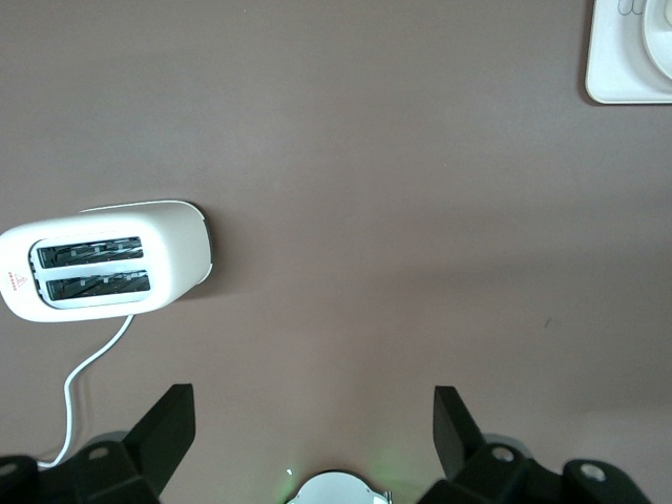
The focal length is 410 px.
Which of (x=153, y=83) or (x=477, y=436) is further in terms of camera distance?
(x=153, y=83)

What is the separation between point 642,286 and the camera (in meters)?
0.657

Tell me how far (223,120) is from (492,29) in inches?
16.28

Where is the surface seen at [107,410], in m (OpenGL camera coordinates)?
(-0.399, -0.265, -0.696)

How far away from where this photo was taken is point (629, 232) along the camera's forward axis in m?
0.640

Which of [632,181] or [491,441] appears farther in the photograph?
[491,441]

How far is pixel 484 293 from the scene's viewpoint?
25.91 inches

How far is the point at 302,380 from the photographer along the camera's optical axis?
686mm

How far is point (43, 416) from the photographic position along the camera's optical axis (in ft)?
2.283

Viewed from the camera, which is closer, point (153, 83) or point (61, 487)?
point (61, 487)

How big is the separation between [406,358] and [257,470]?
336 mm

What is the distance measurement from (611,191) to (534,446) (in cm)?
45.3

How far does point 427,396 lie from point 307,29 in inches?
23.93

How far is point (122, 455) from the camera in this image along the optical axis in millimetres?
109

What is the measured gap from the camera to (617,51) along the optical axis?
580mm

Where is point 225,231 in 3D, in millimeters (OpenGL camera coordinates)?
(-179, 39, -637)

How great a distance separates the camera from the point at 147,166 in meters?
0.616
